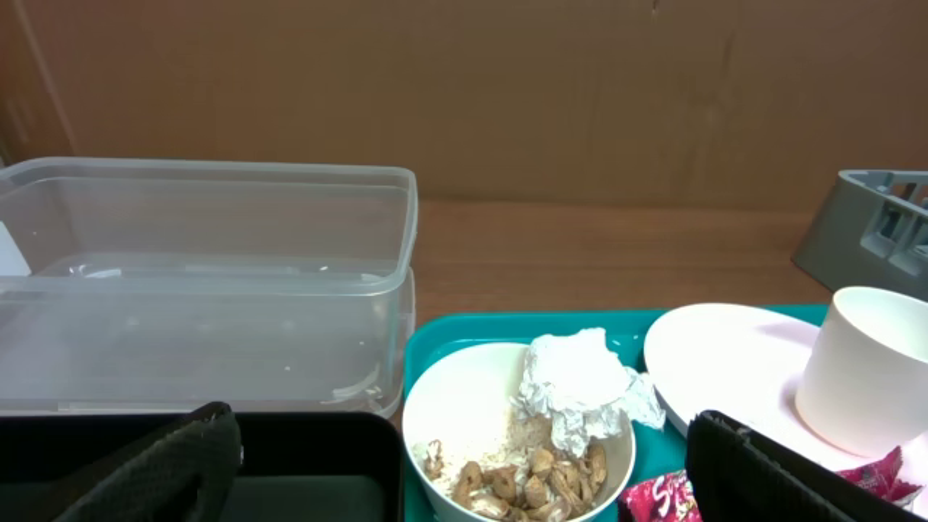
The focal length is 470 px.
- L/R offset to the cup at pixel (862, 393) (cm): 22.8 right
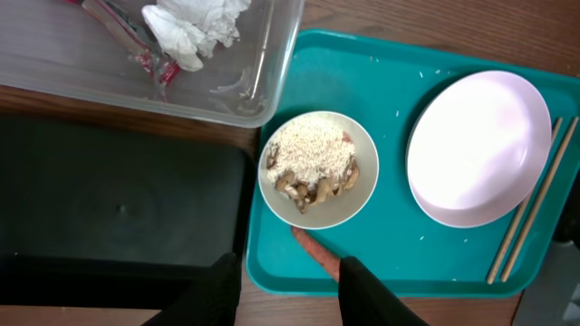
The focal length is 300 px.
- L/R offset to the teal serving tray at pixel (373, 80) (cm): 8.9 right
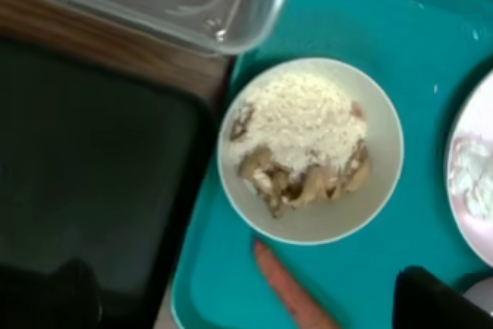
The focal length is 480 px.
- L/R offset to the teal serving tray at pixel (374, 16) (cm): 9.0 right
